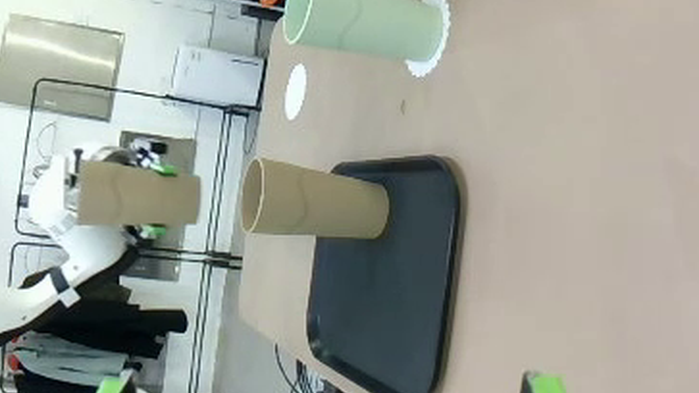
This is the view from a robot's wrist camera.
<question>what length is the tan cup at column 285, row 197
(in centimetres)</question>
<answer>17.0 cm</answer>
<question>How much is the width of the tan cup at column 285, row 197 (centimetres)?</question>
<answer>6.9 cm</answer>
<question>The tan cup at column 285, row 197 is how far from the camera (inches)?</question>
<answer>29.2 in</answer>
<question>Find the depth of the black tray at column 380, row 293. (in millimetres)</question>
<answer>789 mm</answer>
